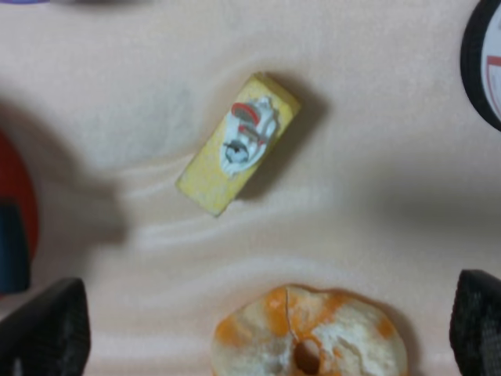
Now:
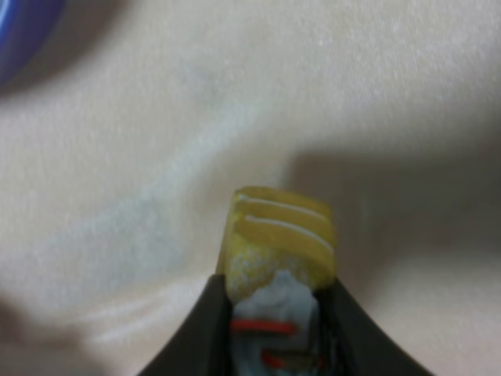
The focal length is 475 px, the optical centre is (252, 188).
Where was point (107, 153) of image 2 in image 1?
[162, 48]
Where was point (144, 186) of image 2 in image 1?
[181, 76]
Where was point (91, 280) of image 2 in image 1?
[133, 143]
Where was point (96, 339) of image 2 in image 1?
[127, 193]
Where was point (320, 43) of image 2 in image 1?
out of view
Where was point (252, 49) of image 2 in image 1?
out of view
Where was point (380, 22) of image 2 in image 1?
out of view
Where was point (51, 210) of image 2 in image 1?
[117, 85]
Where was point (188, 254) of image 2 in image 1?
[202, 133]
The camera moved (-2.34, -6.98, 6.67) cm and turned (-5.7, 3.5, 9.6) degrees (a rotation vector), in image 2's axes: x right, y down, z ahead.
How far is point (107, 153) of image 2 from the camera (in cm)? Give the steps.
Match in image 1: (162, 48)
Lens distortion: small
Corrected for the turn = (162, 48) rotated by (5.7, -3.5, -9.6) degrees = (101, 13)
Disparity in y = 13 - 153 = -140 px
Pixels from centre = 13 - 188 = -175 px
Depth = (focal length × move down - pixels from centre × move ahead) / disparity = (475 × (-6.98) - (-175) × 6.67) / (-140) = (-3315.5 - (-1167.25)) / (-140) = -2148.25 / (-140) = 15.3 cm
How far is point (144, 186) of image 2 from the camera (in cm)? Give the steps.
Match in image 1: (181, 76)
Lens distortion: small
Corrected for the turn = (181, 76) rotated by (5.7, -3.5, -9.6) degrees = (126, 40)
Disparity in y = 40 - 186 = -146 px
Pixels from centre = 40 - 188 = -148 px
Depth = (focal length × move down - pixels from centre × move ahead) / disparity = (475 × (-6.98) - (-148) × 6.67) / (-146) = (-3315.5 - (-987.16)) / (-146) = -2328.34 / (-146) = 15.9 cm
